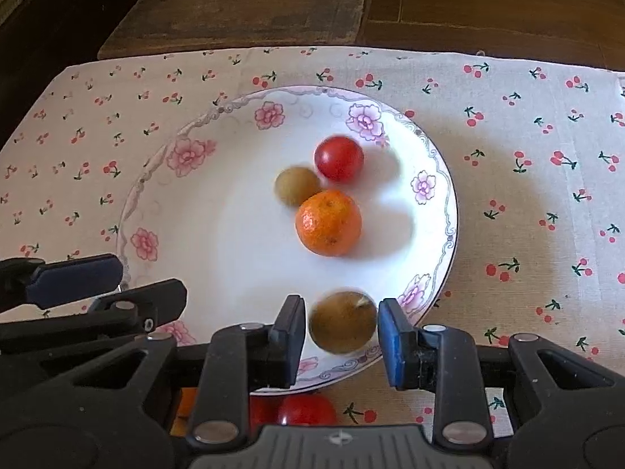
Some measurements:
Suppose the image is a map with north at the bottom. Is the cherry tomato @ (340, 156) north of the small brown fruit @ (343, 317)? no
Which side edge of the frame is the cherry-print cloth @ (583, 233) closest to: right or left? right
